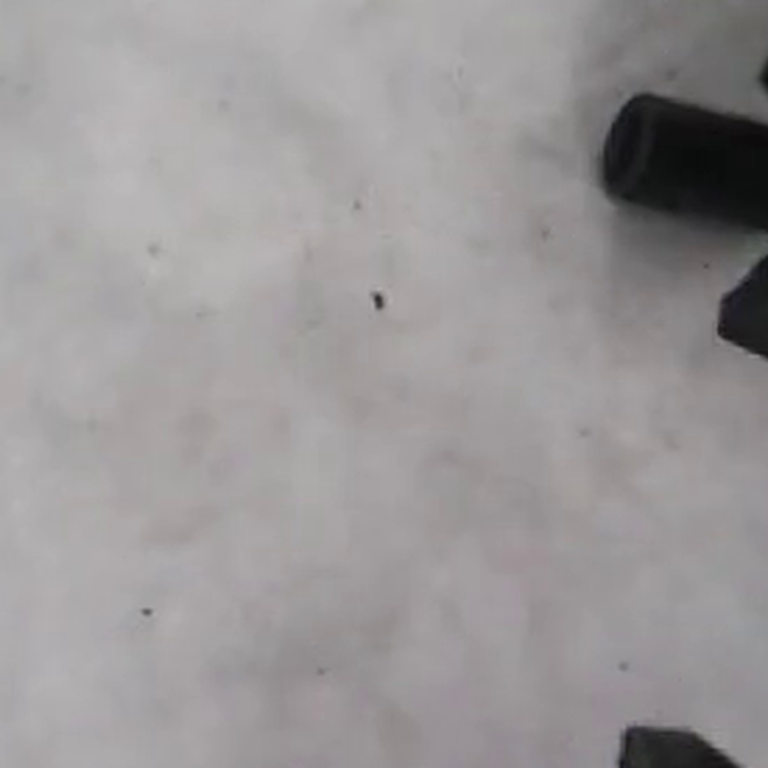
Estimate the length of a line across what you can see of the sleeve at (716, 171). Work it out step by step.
Actual size ≈ 1.6 cm
Endpoints: (705, 218), (731, 115)
Apparent size = √((731 - 705)² + (218 - 115)²) = 106 px
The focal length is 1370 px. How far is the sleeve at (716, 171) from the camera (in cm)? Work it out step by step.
Depth = focal length · actual size / apparent size = 1370 · 1.6 / 106 = 20.7 cm
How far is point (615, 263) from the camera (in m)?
0.227
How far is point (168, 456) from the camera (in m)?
0.208
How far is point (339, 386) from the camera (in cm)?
21.5
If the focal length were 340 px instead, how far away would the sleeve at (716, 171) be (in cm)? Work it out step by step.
Depth = focal length · actual size / apparent size = 340 · 1.6 / 106 = 5.1 cm
